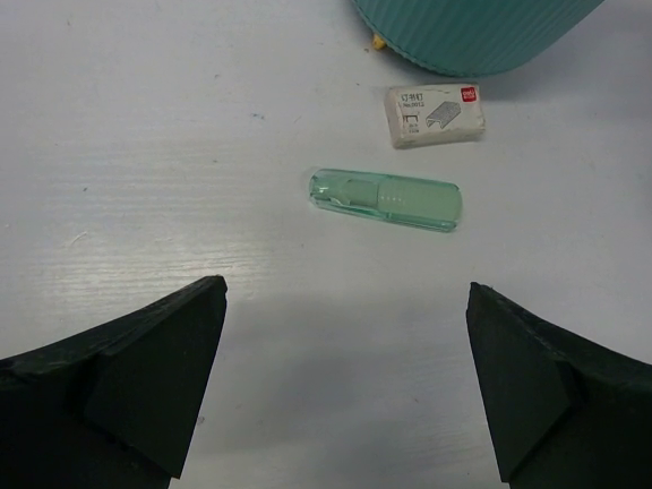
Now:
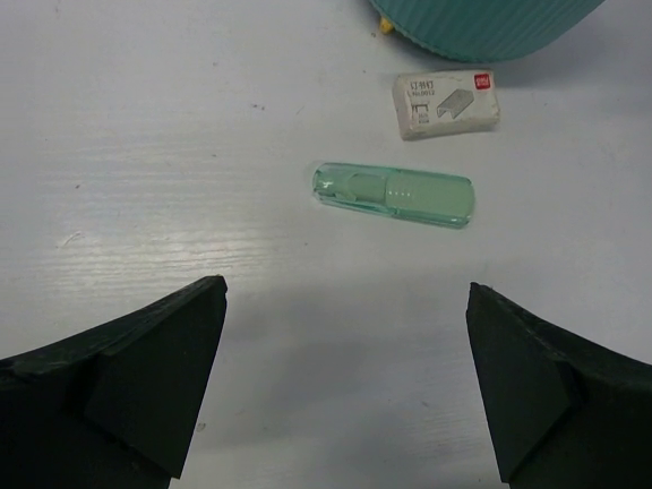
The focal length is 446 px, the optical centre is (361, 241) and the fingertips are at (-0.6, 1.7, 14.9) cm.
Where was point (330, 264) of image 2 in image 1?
[325, 266]
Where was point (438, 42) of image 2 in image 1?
[427, 57]
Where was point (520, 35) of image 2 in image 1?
[503, 52]
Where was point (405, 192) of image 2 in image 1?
[397, 197]
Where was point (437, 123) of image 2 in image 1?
[426, 133]
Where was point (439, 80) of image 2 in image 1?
[428, 93]
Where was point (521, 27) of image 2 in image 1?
[503, 44]
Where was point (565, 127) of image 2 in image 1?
[547, 137]
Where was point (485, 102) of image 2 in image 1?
[471, 113]
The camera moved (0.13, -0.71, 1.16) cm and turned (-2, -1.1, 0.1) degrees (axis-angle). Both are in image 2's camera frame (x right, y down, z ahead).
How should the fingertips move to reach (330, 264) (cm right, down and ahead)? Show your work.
Same point in image 1: (325, 266)
Lens distortion: small
Without the rotation = (325, 266) rotated by (2, 1.1, -0.1) degrees = (334, 250)
Disparity in y = 250 − 264 = -14 px
Pixels from centre = 250 − 241 = 9 px
Depth = (focal length × move down − pixels from centre × move ahead) ÷ disparity = (446 × (-0.71) − 9 × 1.16) ÷ (-14) = (-316.66 − 10.44) ÷ (-14) = -327.1 ÷ (-14) = 23.4 cm
Right of the camera = (x − centre x) × depth ÷ focal length = (330 − 361) × 23.4 ÷ 446 = -1.6 cm
Down from the camera = (y − centre y) × depth ÷ focal length = (264 − 241) × 23.4 ÷ 446 = 1.2 cm
From the fingertips = (right, down, depth) − fingertips = (-1.6, 1.2, 23.4) − (-0.6, 1.7, 14.9) = (-1.0, -0.5, 8.5) cm
Between the fingers? no
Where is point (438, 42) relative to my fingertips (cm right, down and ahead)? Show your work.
Same point in image 1: (427, 57)
Lens distortion: small
Without the rotation = (427, 57) rotated by (2, 1.1, -0.1) degrees = (437, 38)
Disparity in y = 38 − 42 = -4 px, too small to triangulate
Depth by eye ≈ 22.0 cm
Right of the camera = (x − centre x) × depth ÷ focal length = (438 − 361) × 22.0 ÷ 446 = 3.8 cm
Down from the camera = (y − centre y) × depth ÷ focal length = (42 − 241) × 22.0 ÷ 446 = -9.8 cm
From the fingertips = (right, down, depth) − fingertips = (3.8, -9.8, 22.0) − (-0.6, 1.7, 14.9) = (4.4, -11.5, 7.1) cm
Between the fingers? no
